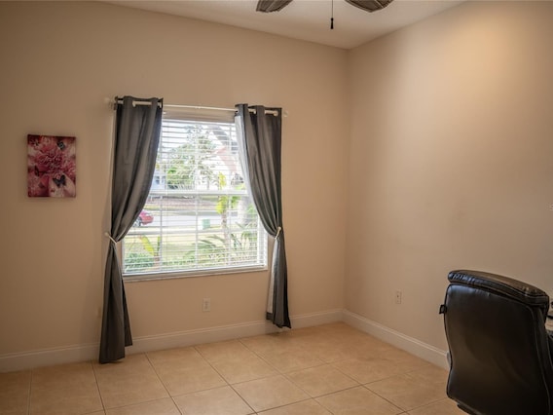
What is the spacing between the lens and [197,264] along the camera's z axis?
4044 mm

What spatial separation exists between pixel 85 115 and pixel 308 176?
2.17m

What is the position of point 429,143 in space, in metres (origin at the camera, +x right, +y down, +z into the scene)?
(1.31, -0.54, 3.75)

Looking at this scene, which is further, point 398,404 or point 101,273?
point 101,273

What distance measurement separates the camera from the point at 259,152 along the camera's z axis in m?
4.15

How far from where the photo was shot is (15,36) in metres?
3.29

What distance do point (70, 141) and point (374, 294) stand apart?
3.09 meters

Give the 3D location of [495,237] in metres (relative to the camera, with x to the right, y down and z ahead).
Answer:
(1.60, 0.22, 3.22)

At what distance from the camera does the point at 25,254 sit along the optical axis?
339cm

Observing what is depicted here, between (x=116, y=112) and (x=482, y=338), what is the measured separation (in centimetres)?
310

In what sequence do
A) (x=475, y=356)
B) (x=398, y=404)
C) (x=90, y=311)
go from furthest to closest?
(x=90, y=311), (x=398, y=404), (x=475, y=356)

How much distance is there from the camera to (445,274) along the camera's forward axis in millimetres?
3620

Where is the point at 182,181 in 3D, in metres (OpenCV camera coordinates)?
(-0.85, -0.23, 3.95)

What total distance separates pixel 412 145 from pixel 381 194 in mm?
587

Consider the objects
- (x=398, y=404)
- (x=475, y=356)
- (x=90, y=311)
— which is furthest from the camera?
(x=90, y=311)

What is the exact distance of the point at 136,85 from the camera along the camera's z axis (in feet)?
12.2

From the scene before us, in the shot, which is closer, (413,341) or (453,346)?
(453,346)

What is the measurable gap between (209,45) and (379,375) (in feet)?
10.4

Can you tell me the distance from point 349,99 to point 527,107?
2001 millimetres

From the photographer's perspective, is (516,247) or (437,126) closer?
(516,247)

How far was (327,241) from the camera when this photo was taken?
468 cm

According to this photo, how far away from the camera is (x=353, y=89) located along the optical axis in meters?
4.64

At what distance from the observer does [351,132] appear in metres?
4.68
